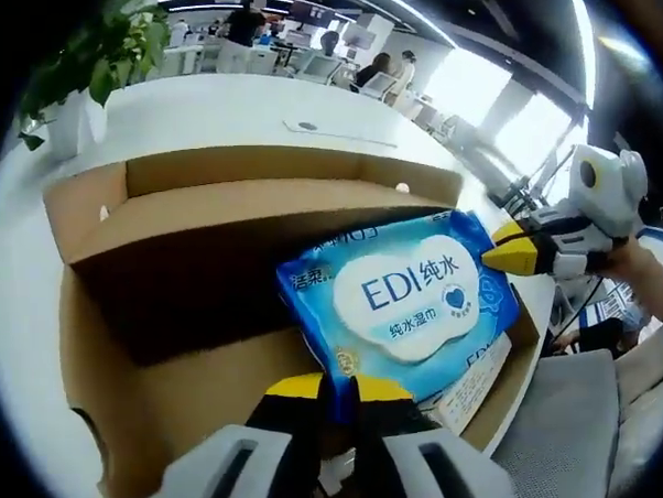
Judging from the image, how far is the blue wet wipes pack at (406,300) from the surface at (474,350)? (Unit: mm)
About 62 mm.
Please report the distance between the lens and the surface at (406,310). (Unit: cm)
Approximately 12.9 cm.
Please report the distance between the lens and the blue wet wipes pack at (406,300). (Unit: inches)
Looks like 5.2 in.
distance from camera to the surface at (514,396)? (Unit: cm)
8.8 cm, roughly.
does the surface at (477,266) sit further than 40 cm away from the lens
Nope
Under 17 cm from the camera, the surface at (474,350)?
Yep
